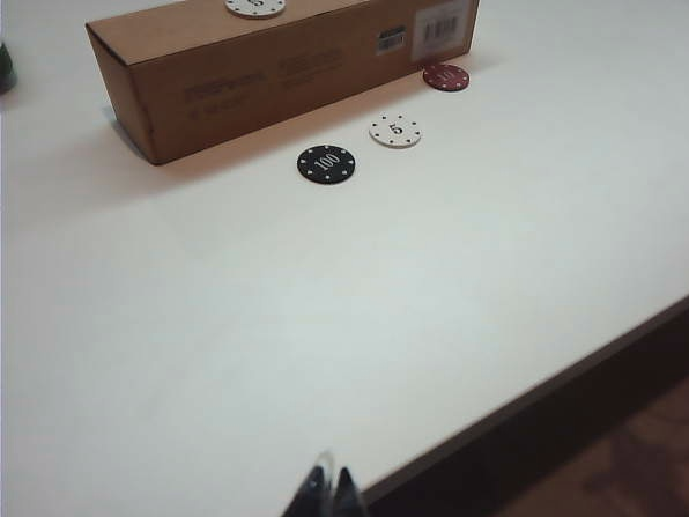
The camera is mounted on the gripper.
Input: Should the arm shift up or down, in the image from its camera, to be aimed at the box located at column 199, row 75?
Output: up
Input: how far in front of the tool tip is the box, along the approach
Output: 0.273 metres
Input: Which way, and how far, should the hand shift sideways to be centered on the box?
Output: 0.103 metres left
